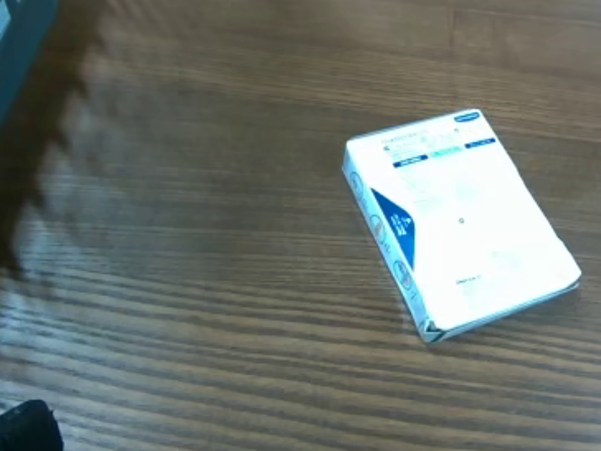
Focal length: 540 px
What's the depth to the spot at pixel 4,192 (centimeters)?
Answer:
27.9
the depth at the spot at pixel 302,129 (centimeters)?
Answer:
30.7
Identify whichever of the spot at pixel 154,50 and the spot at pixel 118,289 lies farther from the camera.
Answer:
spot at pixel 154,50
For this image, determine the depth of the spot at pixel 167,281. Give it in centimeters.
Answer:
25.9
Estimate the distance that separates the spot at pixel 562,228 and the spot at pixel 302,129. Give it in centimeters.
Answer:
15.3
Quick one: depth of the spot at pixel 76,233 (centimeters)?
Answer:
27.0
